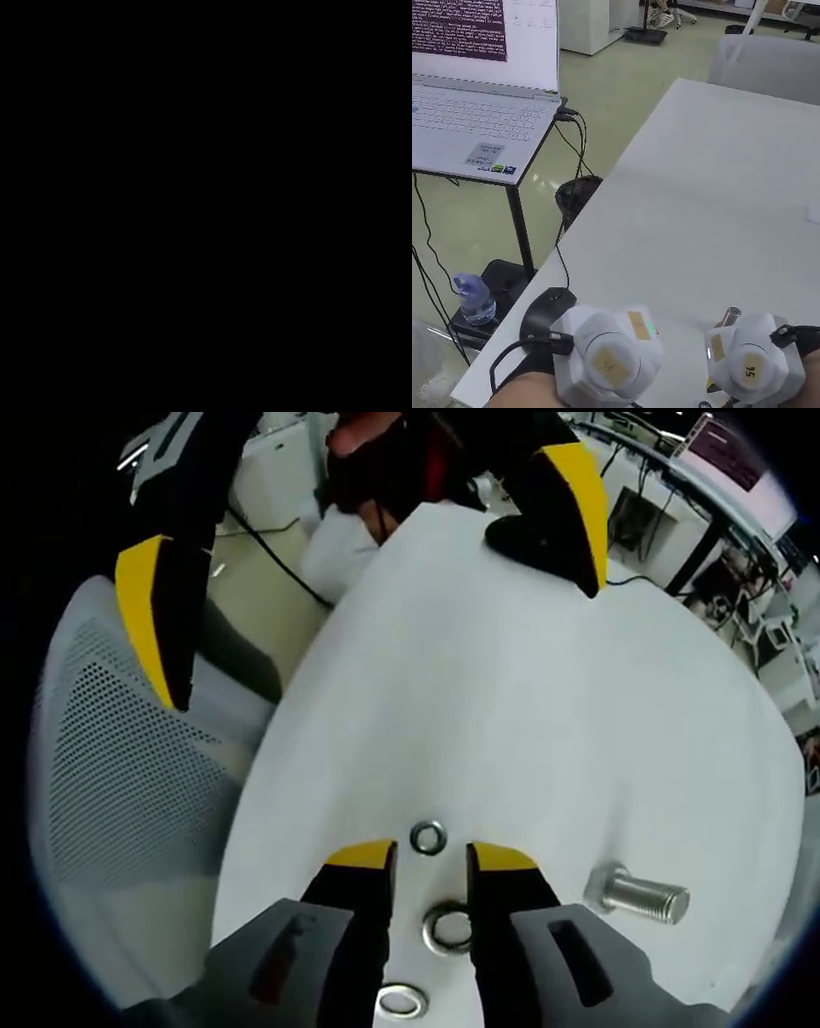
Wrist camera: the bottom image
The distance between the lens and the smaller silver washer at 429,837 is thirteen centimetres.
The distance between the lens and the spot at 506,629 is seventeen centimetres.
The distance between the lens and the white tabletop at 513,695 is sixteen centimetres.
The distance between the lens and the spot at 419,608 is eighteen centimetres.
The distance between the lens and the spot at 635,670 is sixteen centimetres.
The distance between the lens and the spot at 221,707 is thirteen centimetres.
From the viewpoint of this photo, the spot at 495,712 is sixteen centimetres away.
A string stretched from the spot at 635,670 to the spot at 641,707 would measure three centimetres.
